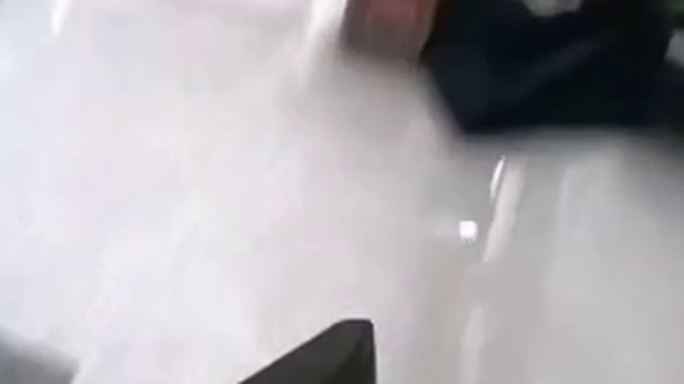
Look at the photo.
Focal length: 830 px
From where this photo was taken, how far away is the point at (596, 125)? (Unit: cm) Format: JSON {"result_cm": 57.5}
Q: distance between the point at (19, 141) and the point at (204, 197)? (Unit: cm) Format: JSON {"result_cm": 10.5}
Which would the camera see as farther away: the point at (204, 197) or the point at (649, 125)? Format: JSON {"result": "point at (649, 125)"}
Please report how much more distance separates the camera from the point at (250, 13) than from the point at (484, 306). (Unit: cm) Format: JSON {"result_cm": 13.4}
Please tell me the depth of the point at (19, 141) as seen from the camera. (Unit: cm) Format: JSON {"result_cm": 49.7}
